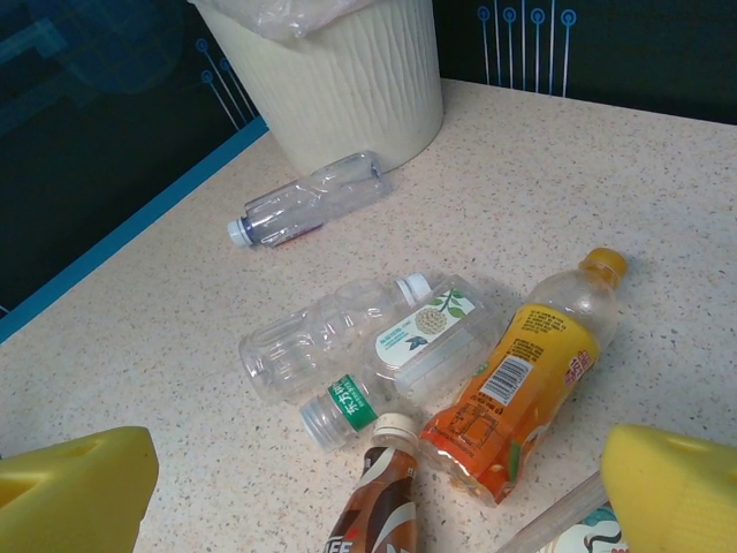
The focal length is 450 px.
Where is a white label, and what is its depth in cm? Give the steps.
Location: (397, 345)
Opposite edges: (381, 357), (462, 295)
Apparent span = √((462 - 381)² + (357 - 295)²) = 102 px
True span ≈ 7.6 cm
Depth = focal length · true span / apparent span = 450 · 7.6 / 102 = 33.5 cm
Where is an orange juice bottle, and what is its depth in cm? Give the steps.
Location: (481, 438)
Opposite edges: (502, 340), (569, 393)
Apparent span = √((569 - 502)² + (393 - 340)²) = 85 px
True span ≈ 5.3 cm
Depth = focal length · true span / apparent span = 450 · 5.3 / 85 = 28.1 cm
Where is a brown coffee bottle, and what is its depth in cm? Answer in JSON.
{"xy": [377, 523], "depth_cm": 26.0}
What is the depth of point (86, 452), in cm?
7.8
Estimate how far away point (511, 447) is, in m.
0.262
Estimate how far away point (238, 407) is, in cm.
39.8
